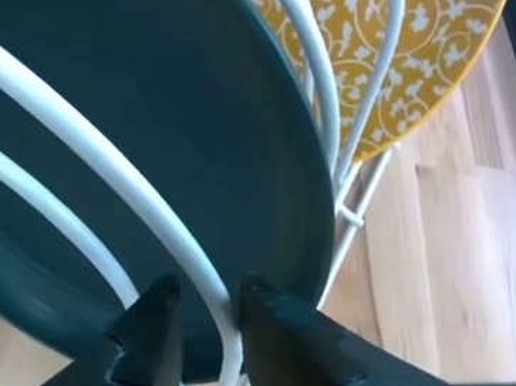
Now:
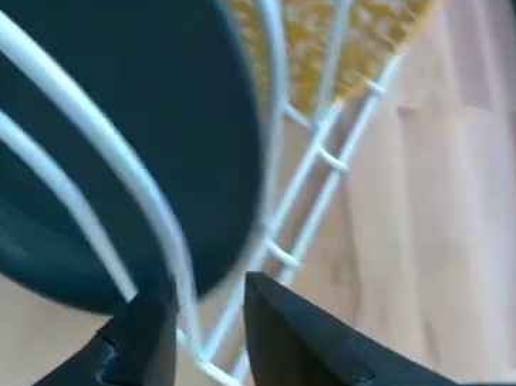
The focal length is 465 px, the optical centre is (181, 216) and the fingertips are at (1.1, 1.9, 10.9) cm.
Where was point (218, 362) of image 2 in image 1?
out of view
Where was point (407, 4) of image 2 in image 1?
[440, 69]
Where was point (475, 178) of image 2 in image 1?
[492, 240]
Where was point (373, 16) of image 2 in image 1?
[404, 79]
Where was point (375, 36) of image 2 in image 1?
[407, 97]
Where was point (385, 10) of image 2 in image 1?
[418, 74]
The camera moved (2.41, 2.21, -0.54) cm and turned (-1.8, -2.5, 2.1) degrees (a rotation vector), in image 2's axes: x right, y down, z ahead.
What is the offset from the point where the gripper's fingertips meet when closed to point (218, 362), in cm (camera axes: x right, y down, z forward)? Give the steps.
Match in image 1: out of view, so can't triangulate
Estimated depth ≈ 22.3 cm
Right of the camera = (x - centre x) * depth / focal length = (218 - 181) * 22.3 / 465 = 1.8 cm
Down from the camera = (y - centre y) * depth / focal length = (362 - 216) * 22.3 / 465 = 7.0 cm
From the fingertips = (right, down, depth) - fingertips = (1.8, 7.0, 22.3) - (1.1, 1.9, 10.9) = (0.7, 5.1, 11.4) cm
Would closing now pinch that exact spot? no
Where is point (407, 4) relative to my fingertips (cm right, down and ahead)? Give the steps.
Match in image 1: (440, 69)
Lens distortion: small
Without the rotation = (440, 69) rotated by (1.8, 2.5, -2.1) degrees = (464, 39)
Disparity in x = 464 - 407 = 57 px
Pixels from centre = 464 - 181 = 283 px
Depth = (focal length * move right - pixels from centre * move ahead) / disparity = (465 * 2.41 - 283 * (-0.54)) / 57 = (1120.65 - (-152.82)) / 57 = 1273.47 / 57 = 22.3 cm
Right of the camera ≈ 11.0 cm
Down from the camera ≈ -10.3 cm
From the fingertips = (right, down, depth) - fingertips = (11.0, -10.3, 22.3) - (1.1, 1.9, 10.9) = (9.9, -12.2, 11.4) cm
Would closing now pinch that exact spot? no
